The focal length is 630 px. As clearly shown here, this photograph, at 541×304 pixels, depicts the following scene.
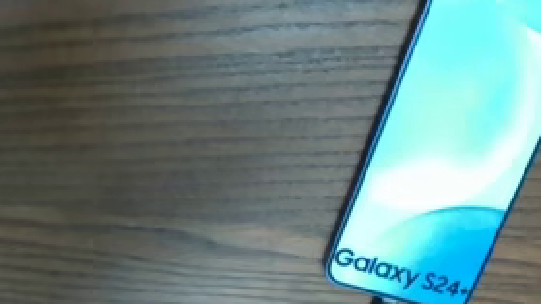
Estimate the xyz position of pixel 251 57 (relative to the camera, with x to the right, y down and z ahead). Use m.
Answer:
(-0.008, -0.040, 0.278)

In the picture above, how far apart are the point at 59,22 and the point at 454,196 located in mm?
190

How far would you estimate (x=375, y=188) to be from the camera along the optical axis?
28.9 centimetres

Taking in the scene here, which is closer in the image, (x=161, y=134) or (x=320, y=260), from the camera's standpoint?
(x=161, y=134)

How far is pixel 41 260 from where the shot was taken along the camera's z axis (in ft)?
0.930

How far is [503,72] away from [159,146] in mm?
156

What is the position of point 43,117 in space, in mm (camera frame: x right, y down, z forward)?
(-96, -14, 271)

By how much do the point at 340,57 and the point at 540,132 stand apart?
0.329ft

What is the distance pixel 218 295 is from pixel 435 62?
0.480 feet

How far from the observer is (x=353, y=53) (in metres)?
0.283

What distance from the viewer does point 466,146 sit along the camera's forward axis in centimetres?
28.9

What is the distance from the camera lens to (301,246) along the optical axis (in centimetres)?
29.8

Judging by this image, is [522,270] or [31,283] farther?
[522,270]

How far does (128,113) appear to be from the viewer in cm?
27.6

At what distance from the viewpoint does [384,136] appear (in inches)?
11.22

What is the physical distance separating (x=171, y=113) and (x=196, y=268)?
0.074 metres

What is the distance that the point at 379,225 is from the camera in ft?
0.963

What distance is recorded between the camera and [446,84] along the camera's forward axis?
11.14 inches

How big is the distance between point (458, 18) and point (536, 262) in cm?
13.2

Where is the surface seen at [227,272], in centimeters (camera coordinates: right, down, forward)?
(-2.0, 5.7, 29.6)
